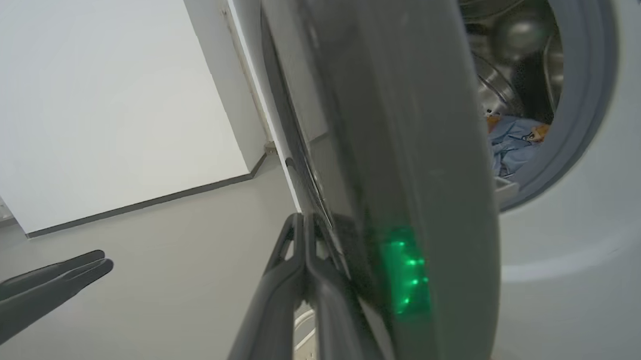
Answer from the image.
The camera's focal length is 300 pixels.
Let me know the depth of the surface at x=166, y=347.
674 mm
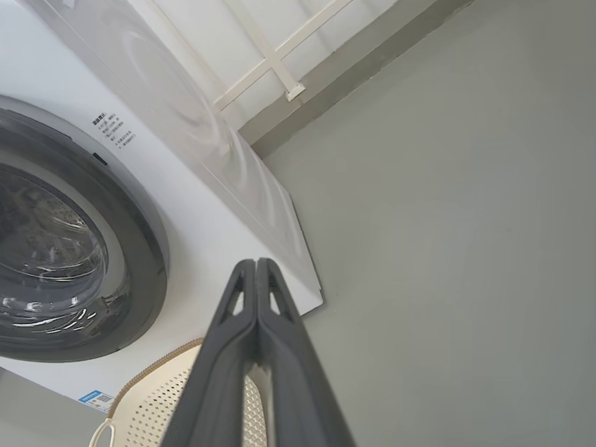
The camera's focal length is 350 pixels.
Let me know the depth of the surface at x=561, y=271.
446 mm
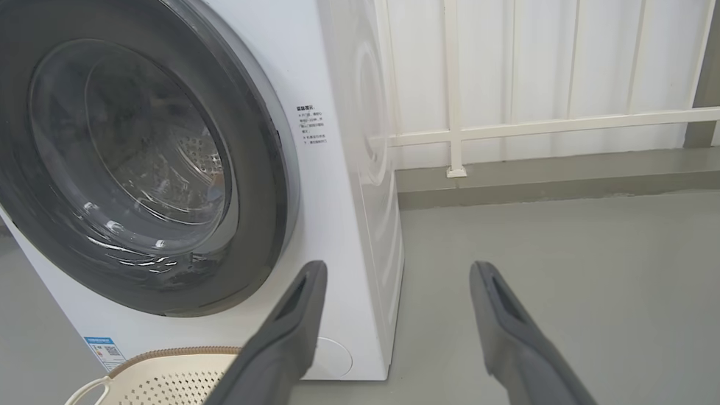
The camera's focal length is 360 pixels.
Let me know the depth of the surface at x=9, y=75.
446 mm
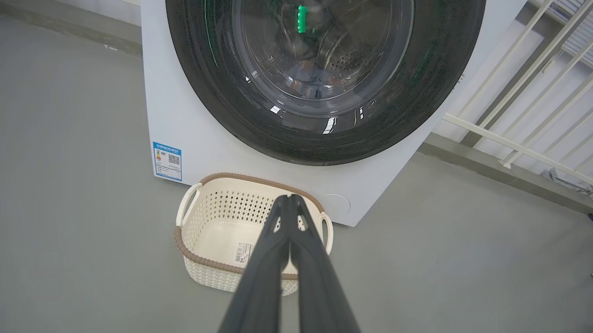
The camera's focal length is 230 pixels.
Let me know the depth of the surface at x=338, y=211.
603 mm
